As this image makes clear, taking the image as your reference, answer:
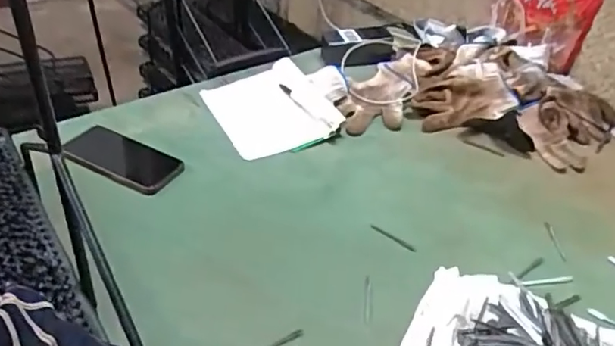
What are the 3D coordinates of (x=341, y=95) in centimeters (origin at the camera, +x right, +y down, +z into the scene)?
(5.8, -13.2, 93.4)

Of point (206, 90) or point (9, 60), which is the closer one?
point (206, 90)

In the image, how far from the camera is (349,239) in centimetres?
70.3

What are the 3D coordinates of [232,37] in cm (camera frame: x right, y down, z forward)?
(-21.5, -39.0, 159.3)

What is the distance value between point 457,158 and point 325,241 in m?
0.26

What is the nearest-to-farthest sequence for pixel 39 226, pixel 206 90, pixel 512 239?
pixel 39 226 → pixel 512 239 → pixel 206 90

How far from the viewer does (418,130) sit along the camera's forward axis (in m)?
0.90

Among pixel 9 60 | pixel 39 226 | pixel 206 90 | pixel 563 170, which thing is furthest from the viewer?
pixel 9 60

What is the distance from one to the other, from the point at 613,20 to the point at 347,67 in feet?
1.51

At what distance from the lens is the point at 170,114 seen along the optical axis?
881mm

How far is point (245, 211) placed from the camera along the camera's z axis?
0.73m

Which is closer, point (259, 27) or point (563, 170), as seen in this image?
point (563, 170)

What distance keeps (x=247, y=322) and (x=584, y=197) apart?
518 mm

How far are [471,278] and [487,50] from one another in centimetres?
52.9

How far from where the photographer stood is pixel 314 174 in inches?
31.18

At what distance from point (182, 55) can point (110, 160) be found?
2.676ft

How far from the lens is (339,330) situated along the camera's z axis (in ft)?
1.91

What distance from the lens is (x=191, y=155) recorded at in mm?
802

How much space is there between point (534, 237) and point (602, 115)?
34.9cm

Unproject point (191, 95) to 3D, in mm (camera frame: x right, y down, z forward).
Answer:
(-194, -130, 925)

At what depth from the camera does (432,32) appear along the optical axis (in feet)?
3.71

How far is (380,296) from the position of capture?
624 mm

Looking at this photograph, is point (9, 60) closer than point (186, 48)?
No
